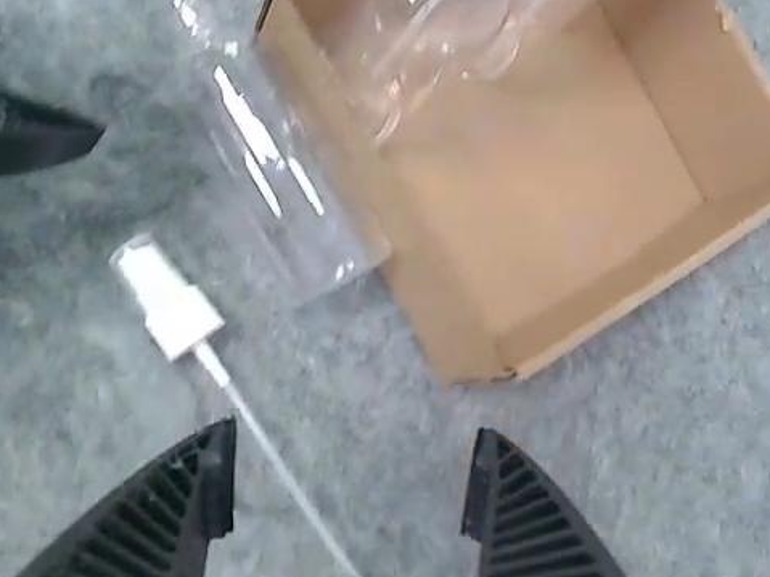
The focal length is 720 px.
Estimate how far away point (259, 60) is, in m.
0.278
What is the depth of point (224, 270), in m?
0.271
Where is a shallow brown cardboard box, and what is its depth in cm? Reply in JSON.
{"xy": [637, 145], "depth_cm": 32.6}
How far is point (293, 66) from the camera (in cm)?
25.5
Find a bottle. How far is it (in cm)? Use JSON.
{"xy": [430, 8], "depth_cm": 21.5}
